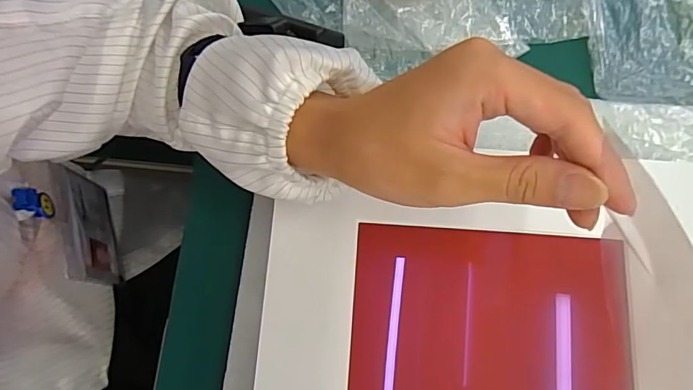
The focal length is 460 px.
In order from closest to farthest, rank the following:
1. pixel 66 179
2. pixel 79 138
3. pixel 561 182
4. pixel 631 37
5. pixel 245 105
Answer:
1. pixel 561 182
2. pixel 245 105
3. pixel 79 138
4. pixel 631 37
5. pixel 66 179

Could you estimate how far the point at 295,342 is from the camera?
280 mm

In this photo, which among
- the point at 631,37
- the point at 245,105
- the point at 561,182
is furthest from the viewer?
the point at 631,37

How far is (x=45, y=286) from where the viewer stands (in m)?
0.365

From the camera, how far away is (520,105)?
16.7cm

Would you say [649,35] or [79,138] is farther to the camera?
[649,35]

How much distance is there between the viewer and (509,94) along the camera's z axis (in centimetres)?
16.6

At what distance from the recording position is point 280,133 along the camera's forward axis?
212mm

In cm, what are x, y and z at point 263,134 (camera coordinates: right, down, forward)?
(-3.8, -2.8, 21.7)

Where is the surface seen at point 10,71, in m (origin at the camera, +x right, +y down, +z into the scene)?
(-0.151, -0.055, 0.211)

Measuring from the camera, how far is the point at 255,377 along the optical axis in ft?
0.888

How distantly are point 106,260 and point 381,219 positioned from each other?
256mm

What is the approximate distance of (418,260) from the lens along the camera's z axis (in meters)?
0.348

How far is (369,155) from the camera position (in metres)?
0.188

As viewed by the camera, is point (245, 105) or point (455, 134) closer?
point (455, 134)

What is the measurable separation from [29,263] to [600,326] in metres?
0.430

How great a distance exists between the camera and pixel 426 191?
18.2 cm

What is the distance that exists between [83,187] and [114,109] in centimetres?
15.3

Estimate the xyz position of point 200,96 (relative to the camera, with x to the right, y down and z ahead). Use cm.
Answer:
(-7.3, -5.0, 23.5)

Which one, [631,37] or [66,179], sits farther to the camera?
[66,179]

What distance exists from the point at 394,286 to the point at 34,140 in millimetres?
246

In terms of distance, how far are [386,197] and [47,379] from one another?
27.3 centimetres

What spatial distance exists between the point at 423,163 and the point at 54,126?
21.0 cm
